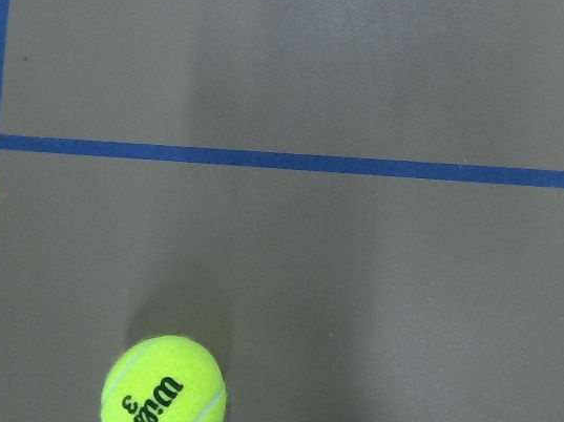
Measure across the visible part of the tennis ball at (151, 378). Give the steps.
Actual size: about 6.3 cm
Opposite edges: (106, 378), (222, 378)
Apparent size = 222 - 106 = 116 px
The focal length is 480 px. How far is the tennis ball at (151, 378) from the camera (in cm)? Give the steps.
Distance from the camera = focal length * actual size / apparent size = 480 * 6.3 / 116 = 26.1 cm
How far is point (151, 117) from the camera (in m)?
0.32
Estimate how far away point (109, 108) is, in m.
0.32
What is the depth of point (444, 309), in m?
0.29
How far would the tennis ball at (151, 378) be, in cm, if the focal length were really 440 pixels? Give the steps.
Distance from the camera = focal length * actual size / apparent size = 440 * 6.3 / 116 = 23.9 cm
